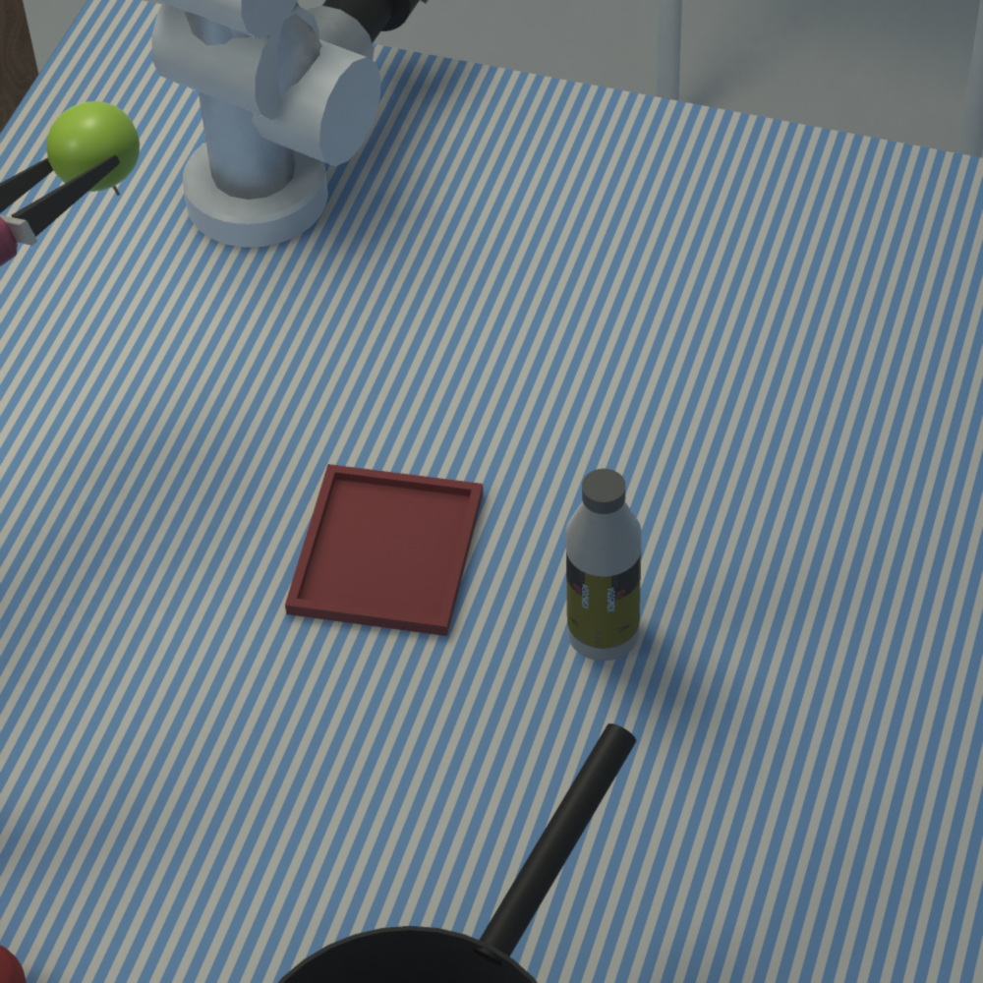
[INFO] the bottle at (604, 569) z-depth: 1.75 meters
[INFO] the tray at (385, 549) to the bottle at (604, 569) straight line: 0.22 meters
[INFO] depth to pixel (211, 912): 1.70 meters
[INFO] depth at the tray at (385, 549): 1.90 meters
